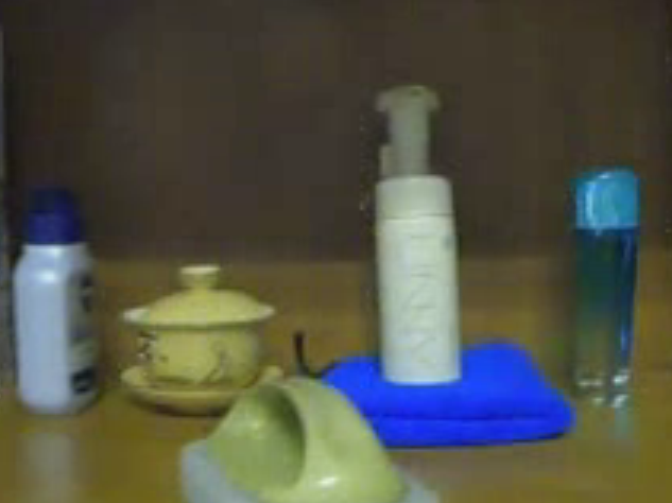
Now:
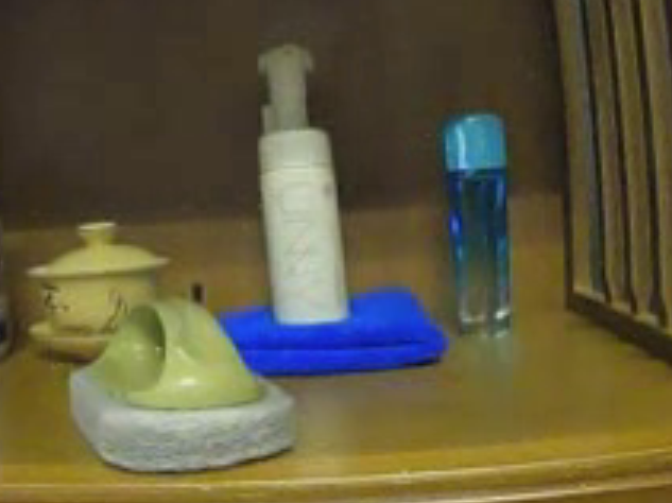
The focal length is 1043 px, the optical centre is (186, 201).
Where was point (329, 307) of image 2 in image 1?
[442, 366]
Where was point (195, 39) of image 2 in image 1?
[307, 69]
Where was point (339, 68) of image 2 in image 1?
[459, 107]
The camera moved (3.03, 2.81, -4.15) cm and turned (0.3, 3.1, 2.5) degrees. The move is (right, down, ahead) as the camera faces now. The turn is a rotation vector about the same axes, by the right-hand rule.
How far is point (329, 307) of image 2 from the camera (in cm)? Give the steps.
Same point in image 1: (442, 366)
Lens distortion: too large to triangulate
Depth by eye ≈ 59.6 cm
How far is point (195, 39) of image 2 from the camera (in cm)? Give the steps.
Same point in image 1: (307, 69)
Lens distortion: too large to triangulate
Depth by eye ≈ 68.9 cm
